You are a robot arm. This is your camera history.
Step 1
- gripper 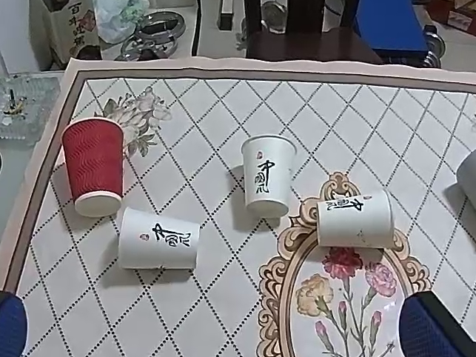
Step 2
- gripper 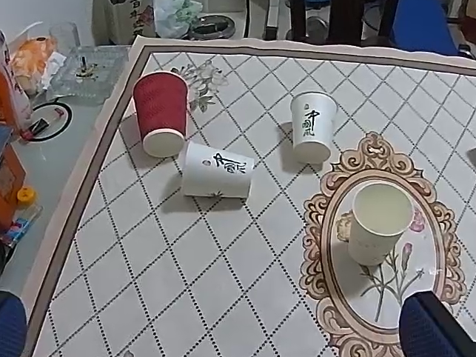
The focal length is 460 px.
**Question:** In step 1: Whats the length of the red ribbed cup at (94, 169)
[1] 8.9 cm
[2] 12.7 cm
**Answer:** 2

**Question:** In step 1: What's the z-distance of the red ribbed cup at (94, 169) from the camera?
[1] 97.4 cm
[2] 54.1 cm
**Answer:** 2

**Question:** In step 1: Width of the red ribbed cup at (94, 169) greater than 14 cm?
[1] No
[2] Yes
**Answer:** 1

